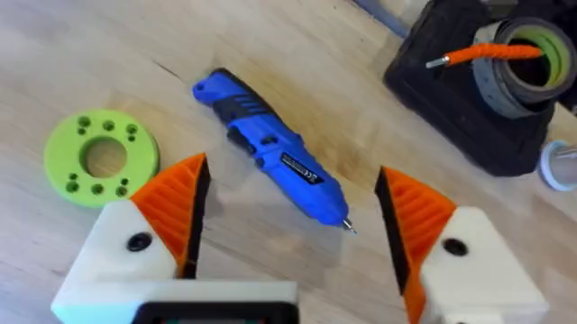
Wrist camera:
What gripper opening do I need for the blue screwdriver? My estimate is 52 mm.
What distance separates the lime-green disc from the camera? Its depth is about 308 mm.
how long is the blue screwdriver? Roughly 220 mm.
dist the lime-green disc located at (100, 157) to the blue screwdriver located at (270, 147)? roughly 158 mm
